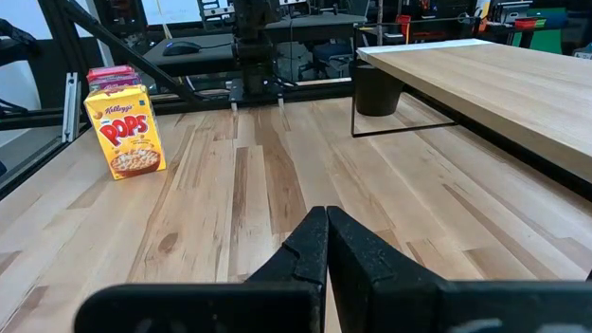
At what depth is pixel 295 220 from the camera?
35.0 cm

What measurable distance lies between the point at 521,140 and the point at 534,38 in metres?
3.677

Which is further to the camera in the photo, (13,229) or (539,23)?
(539,23)

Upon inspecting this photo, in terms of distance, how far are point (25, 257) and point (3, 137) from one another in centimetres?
50.1

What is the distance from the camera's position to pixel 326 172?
440mm

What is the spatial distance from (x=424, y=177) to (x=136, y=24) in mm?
3588

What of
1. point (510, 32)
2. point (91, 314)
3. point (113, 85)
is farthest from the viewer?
point (510, 32)

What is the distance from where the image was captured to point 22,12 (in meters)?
2.752

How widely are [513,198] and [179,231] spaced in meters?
0.393

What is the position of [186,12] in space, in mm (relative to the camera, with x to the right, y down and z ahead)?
(-1083, -1513, 3016)

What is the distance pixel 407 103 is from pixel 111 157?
58.2cm

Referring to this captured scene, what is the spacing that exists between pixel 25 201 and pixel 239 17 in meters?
0.411

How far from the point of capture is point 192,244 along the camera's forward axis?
0.325 metres

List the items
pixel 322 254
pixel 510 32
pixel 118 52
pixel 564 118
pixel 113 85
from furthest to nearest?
1. pixel 510 32
2. pixel 118 52
3. pixel 113 85
4. pixel 564 118
5. pixel 322 254

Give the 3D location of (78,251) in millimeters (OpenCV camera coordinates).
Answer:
(-230, 90, 325)

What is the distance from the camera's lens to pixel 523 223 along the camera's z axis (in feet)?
1.059

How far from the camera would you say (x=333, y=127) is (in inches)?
23.02

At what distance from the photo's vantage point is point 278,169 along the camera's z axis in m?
0.456

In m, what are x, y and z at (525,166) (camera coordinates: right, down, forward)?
(0.321, 0.000, 0.423)

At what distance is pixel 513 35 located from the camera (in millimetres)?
2528

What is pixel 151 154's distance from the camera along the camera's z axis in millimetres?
454

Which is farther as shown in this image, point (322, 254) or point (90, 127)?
point (90, 127)

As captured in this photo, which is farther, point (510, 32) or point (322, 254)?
point (510, 32)
